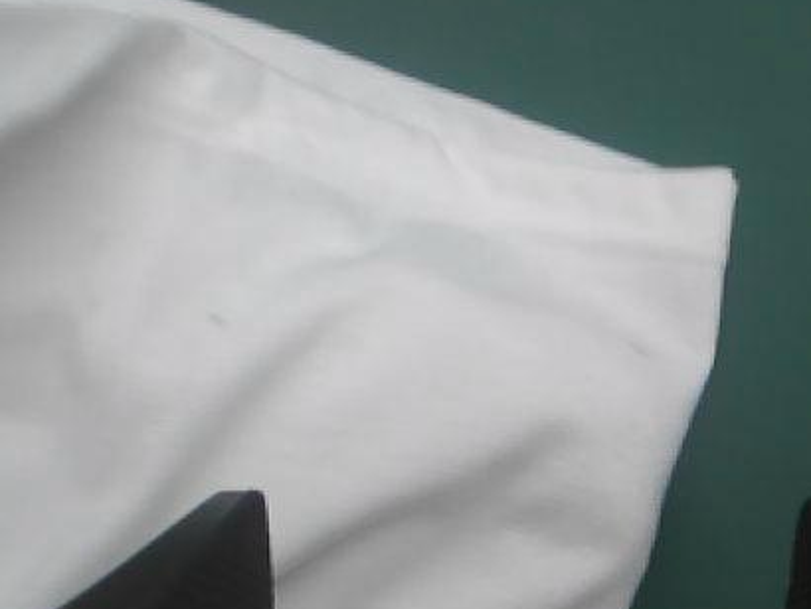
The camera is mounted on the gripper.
How far should the end effector advance along its axis to be level with the white cloth at pixel (287, 317) (centimeters)? 12.2 cm
Please check if the fingers are aligned to the white cloth at pixel (287, 317) within 3 cm. no
